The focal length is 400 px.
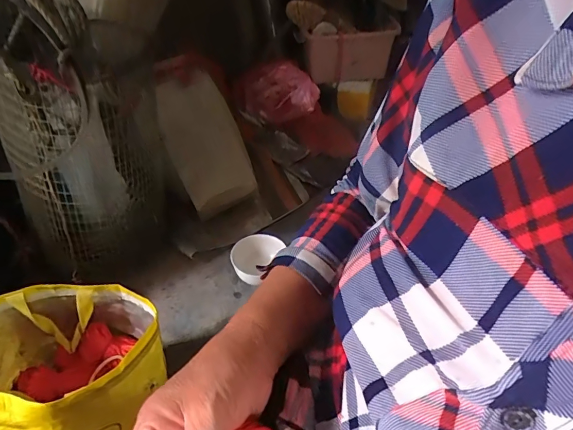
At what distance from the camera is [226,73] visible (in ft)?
4.25

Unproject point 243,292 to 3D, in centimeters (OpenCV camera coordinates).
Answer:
(-9.8, 17.6, 92.3)

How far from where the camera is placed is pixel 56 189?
0.73 metres

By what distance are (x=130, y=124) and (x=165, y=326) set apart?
0.44 meters

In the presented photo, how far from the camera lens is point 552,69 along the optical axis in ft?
0.58

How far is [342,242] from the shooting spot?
0.37 metres

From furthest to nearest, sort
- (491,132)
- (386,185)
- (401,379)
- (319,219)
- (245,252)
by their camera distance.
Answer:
(245,252)
(319,219)
(386,185)
(401,379)
(491,132)

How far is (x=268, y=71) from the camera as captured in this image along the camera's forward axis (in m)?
1.36

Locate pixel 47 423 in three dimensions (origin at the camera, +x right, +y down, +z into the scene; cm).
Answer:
(-29.0, 25.2, 48.9)

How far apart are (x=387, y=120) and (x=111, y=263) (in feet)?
2.73

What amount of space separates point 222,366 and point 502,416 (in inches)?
6.39

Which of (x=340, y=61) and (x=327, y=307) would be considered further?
(x=340, y=61)

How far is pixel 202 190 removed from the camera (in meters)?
0.95

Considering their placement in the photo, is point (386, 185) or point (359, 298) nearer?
point (359, 298)

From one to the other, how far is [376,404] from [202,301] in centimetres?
70.0

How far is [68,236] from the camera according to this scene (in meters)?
0.81

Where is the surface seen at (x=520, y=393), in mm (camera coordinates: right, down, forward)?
(101, 77, 180)

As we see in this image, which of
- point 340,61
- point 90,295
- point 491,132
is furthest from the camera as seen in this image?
point 340,61

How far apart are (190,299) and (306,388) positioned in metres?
0.61

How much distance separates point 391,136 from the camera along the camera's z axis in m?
0.30

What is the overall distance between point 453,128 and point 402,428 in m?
0.16

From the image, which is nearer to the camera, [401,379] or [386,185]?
[401,379]

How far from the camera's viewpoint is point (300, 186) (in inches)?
46.69
